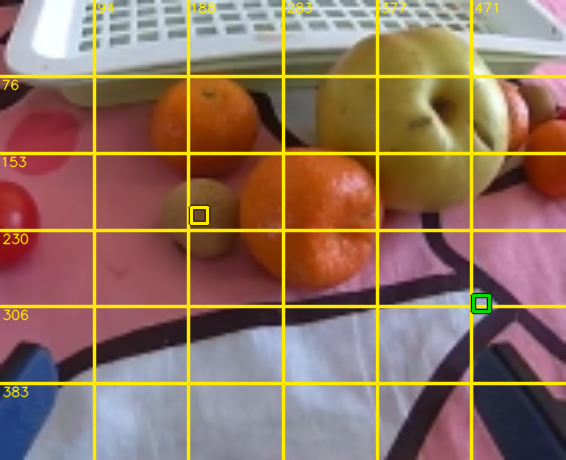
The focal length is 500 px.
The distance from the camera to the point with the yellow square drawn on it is 160 mm.
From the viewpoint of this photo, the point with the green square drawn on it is 170 mm away.
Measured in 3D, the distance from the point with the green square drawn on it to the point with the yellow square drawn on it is 105 mm.
